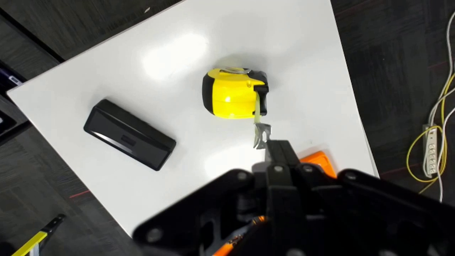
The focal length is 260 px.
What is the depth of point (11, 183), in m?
1.859
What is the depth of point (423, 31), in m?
1.248
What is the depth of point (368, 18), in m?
1.233
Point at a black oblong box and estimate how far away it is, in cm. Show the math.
Pixel: (112, 124)
Opposite edges: (90, 112), (168, 156)
Size in the image = √((168 - 90)² + (156 - 112)²) = 90 px
True size ≈ 12.0 cm
Depth = focal length × true size / size in the image = 260 × 12.0 / 90 = 34.7 cm
